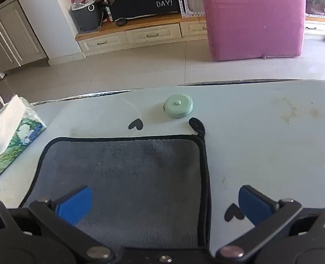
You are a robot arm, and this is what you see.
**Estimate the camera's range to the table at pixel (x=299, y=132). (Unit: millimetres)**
around 324 mm

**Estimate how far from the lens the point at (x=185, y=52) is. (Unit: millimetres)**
around 1794 mm

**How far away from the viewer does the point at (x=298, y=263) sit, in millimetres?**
around 46 mm

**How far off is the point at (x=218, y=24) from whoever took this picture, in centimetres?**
around 142.0 cm

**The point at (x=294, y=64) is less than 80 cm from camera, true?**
nope

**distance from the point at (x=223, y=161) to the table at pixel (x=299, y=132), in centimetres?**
around 14.1 cm

